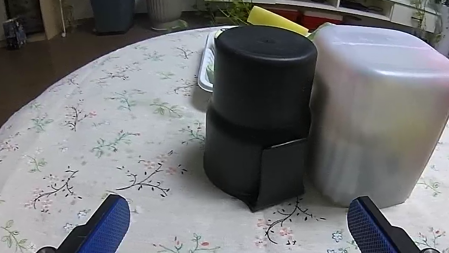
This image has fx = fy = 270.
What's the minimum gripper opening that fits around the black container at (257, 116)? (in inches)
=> 2.9 inches or so.
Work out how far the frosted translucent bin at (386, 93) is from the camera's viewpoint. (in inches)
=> It's roughly 5.3 inches from the lens.
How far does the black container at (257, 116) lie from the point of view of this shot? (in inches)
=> Its depth is about 6.4 inches.
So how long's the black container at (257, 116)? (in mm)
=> Maybe 133 millimetres.
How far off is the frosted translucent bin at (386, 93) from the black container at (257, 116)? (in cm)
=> Approximately 7.9 centimetres.
